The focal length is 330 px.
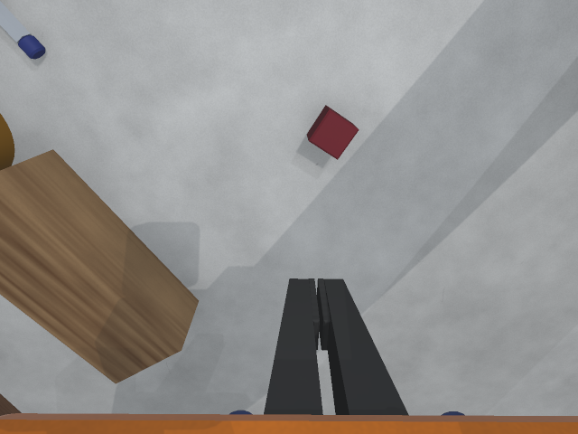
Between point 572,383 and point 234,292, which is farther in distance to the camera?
point 572,383

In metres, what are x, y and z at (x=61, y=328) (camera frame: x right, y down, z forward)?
(-0.146, 0.072, 0.212)

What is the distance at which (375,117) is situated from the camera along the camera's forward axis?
0.205 m

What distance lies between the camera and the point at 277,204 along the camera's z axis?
230 mm

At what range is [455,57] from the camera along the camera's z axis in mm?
190

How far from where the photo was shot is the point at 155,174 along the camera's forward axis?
0.219 m

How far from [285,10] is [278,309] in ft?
0.687

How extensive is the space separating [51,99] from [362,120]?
189 millimetres

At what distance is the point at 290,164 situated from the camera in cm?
21.7

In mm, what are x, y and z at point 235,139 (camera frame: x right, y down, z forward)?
(-34, -49, 210)

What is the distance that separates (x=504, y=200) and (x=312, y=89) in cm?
15.4

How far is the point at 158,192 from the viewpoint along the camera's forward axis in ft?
0.737

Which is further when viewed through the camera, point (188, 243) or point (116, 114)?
point (188, 243)

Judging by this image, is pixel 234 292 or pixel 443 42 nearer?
pixel 443 42

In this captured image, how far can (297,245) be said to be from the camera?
24.4 cm

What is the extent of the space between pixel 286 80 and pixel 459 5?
101 mm

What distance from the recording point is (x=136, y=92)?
19.7 cm
